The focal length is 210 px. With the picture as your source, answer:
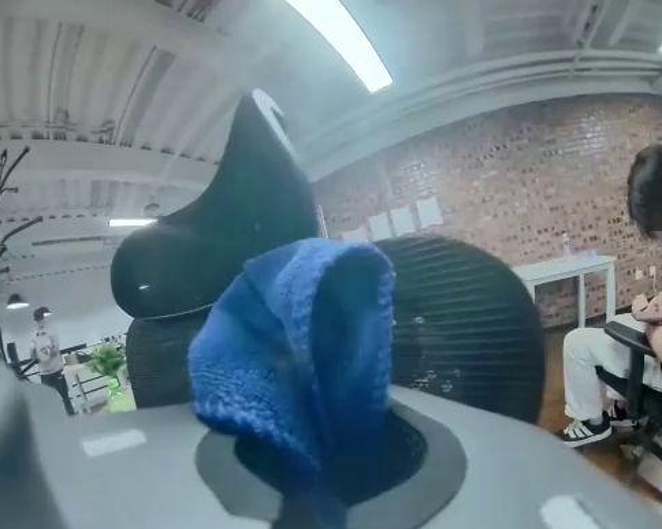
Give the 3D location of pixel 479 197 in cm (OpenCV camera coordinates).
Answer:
(143.0, -67.0, 171.0)

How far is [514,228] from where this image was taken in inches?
61.30

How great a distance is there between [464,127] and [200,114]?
270.2 centimetres

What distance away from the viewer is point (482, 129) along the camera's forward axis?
159.9cm

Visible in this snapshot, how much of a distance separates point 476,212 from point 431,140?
897 millimetres

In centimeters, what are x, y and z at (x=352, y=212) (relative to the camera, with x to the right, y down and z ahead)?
(25.5, -63.1, 246.5)

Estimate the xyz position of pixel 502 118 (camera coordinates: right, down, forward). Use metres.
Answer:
(1.692, -1.499, 1.466)

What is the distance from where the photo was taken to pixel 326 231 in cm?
269.7

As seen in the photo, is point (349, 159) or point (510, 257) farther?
point (349, 159)

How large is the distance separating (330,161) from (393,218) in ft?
3.684

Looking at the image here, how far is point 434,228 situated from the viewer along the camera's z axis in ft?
6.476

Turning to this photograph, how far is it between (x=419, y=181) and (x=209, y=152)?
8.563 feet

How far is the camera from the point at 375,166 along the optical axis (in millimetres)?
2255

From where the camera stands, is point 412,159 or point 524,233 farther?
point 412,159

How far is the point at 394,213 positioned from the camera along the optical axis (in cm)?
218.3

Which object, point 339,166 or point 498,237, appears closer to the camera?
point 498,237

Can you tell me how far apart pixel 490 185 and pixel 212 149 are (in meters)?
3.217

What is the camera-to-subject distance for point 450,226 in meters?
1.885

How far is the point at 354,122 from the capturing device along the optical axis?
1985 mm

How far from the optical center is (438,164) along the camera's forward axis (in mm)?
1885

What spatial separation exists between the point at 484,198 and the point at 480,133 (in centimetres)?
69.0
